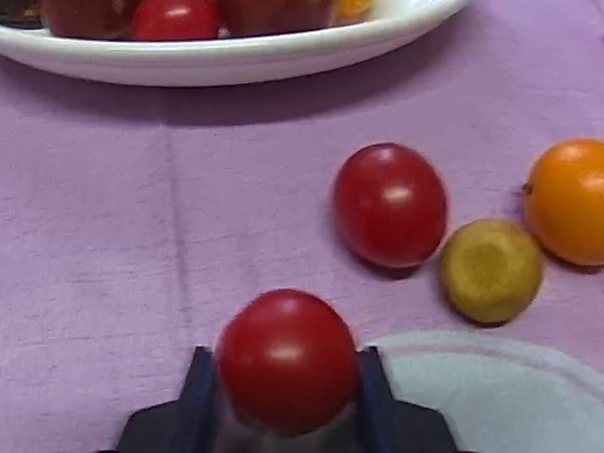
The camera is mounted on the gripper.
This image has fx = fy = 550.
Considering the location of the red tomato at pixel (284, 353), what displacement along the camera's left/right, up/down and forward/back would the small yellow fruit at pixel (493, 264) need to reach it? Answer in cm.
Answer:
left: 5, down: 2, back: 2
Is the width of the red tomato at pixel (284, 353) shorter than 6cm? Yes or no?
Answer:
Yes
